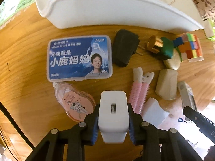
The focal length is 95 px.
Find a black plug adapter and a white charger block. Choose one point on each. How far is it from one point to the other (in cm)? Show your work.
Black plug adapter: at (125, 50), depth: about 14.7 cm
White charger block: at (112, 115), depth: about 9.7 cm
Gap in the image plane: about 8.9 cm
Depth gap = 14.7 - 9.7 = 5.0 cm
Distance = sqrt(gap in the image plane^2 + depth gap^2) = sqrt(8.9^2 + 5.0^2) = 10.2 cm
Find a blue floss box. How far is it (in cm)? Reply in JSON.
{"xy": [79, 59], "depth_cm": 11.9}
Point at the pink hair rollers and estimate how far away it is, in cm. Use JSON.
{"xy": [139, 93], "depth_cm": 16.2}
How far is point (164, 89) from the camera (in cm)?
17.5
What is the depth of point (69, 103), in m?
0.123
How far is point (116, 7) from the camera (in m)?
0.093
